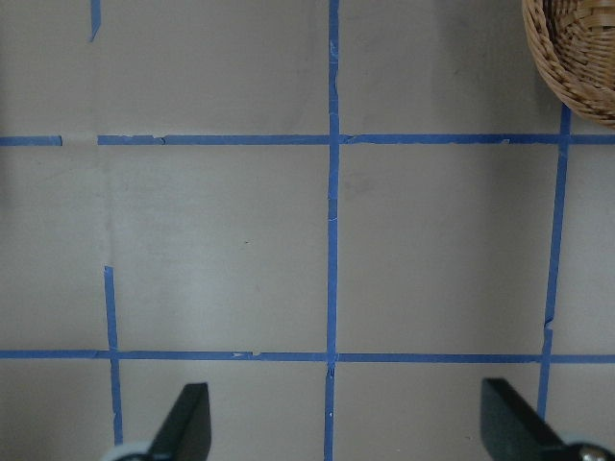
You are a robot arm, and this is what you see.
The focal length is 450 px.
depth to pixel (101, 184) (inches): 19
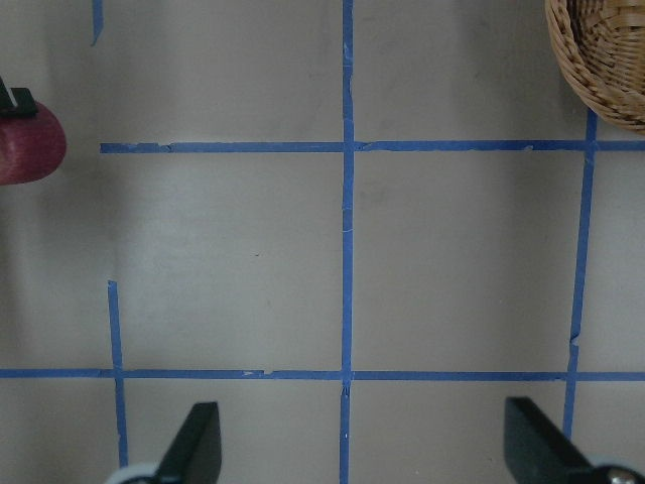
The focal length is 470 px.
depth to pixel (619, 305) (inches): 19
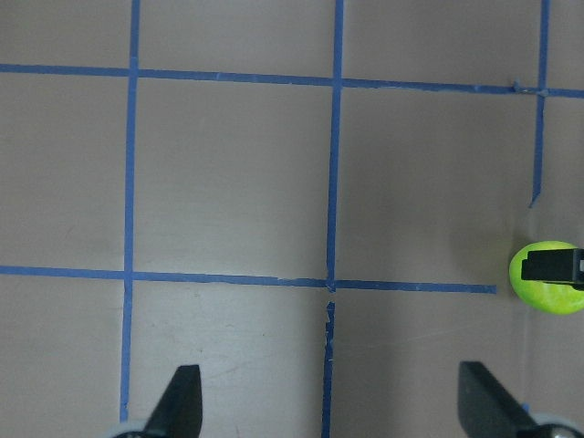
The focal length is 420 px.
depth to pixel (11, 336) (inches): 20
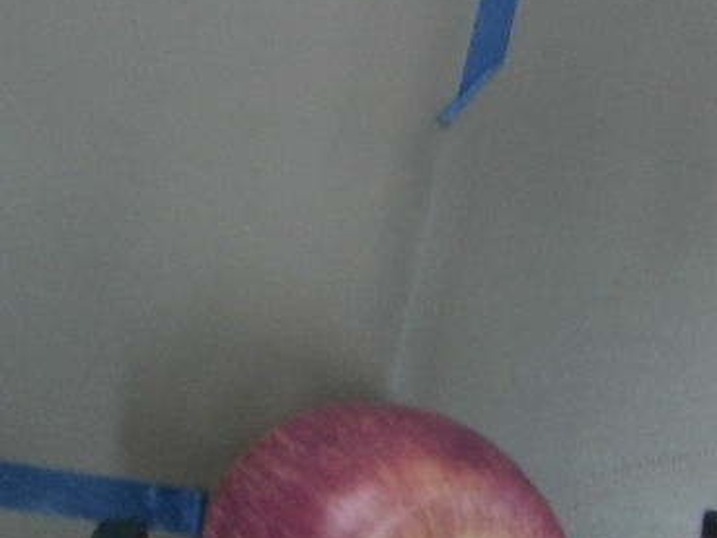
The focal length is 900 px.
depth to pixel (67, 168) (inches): 8
